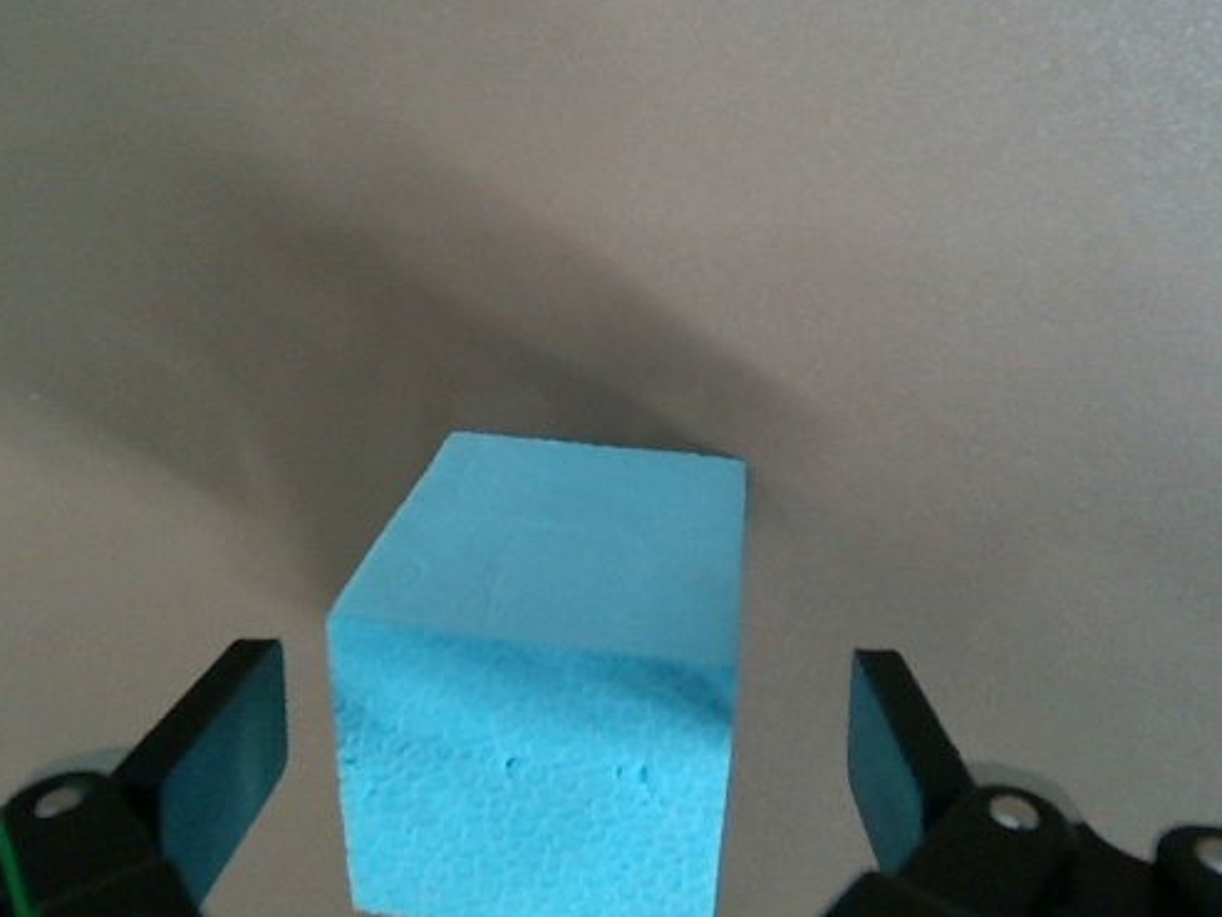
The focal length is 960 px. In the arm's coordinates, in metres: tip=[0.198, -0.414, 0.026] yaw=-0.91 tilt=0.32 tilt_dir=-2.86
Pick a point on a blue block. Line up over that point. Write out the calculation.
Blue block: pixel (536, 695)
Where the gripper would land: (569, 695)
Offset right in the picture ~ 0.002 m
Offset up in the picture ~ 0.027 m
Picture right, in the arm's axes = (cos(yaw), sin(yaw)) = (cos(-0.91), sin(-0.91)) = (0.614, -0.790)
Picture up, in the arm's axes = (-sin(yaw), cos(yaw)) = (0.790, 0.614)
Move = offset right * picture right + offset up * picture up = 0.002 * (0.614, -0.790) + 0.027 * (0.790, 0.614) = (0.023, 0.015) m
Target = tip + move = (0.198, -0.414) + (0.023, 0.015) = (0.221, -0.399) m
Distance to move = sqrt(0.023**2 + 0.015**2) = 0.027 m
Lined up already (within 0.02 m)? 0.027 >= 0.02, so no
